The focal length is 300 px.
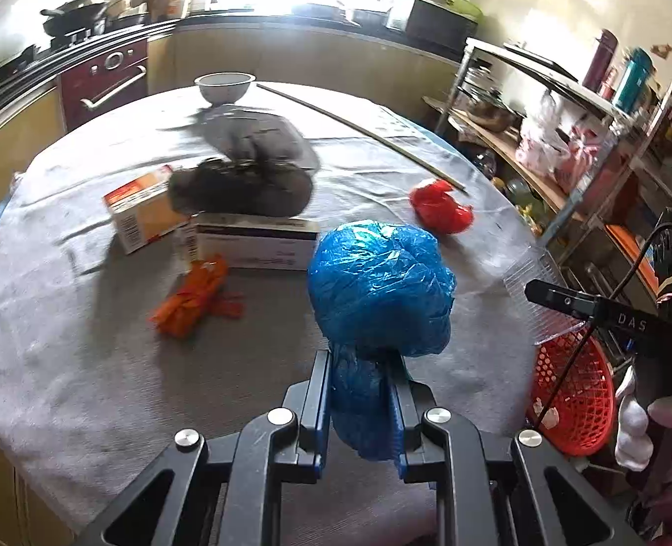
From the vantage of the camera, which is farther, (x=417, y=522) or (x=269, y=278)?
(x=269, y=278)

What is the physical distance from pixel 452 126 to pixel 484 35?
0.88 meters

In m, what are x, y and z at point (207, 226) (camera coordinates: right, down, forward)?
(-0.104, -0.037, 0.227)

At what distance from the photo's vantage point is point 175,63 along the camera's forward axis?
1.10 m

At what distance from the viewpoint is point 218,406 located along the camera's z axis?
180 mm

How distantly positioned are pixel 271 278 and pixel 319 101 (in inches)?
20.12

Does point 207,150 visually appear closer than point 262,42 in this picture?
Yes

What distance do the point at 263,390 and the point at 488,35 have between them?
6.749 feet

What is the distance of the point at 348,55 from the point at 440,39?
61.5cm

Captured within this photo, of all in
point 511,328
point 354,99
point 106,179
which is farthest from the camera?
point 354,99

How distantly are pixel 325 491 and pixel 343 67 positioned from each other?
1658mm

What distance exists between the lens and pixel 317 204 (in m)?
0.34

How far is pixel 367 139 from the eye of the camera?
0.50 metres

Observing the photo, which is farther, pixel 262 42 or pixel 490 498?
pixel 262 42

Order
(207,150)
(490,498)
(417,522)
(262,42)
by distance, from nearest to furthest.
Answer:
1. (490,498)
2. (417,522)
3. (207,150)
4. (262,42)

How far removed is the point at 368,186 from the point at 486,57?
1.69m

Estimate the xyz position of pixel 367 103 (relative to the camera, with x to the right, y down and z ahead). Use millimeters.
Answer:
(72, -415, 655)

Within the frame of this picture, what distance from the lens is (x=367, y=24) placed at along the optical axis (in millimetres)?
1345

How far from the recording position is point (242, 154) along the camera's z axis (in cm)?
22.3

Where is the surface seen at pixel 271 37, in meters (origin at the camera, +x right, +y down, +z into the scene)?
(-0.338, -1.155, 1.138)

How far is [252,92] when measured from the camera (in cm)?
59.0

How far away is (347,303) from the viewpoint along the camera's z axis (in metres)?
0.10

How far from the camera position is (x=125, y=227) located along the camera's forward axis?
22.6cm
